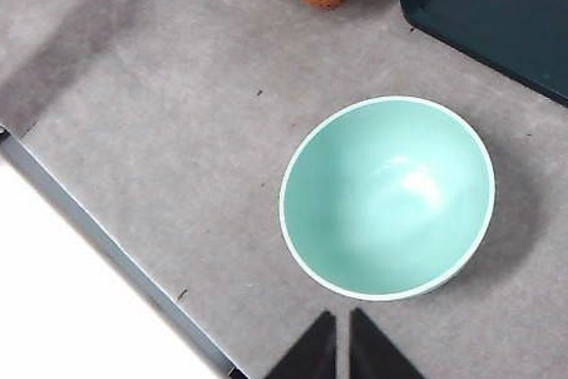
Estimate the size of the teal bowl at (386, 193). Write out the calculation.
Actual size ≈ 12.1 cm
Opposite edges: (280, 198), (493, 198)
Size in the image = 493 − 280 = 213 px
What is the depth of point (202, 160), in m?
0.421
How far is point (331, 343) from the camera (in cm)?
10.6
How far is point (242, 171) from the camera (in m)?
0.408
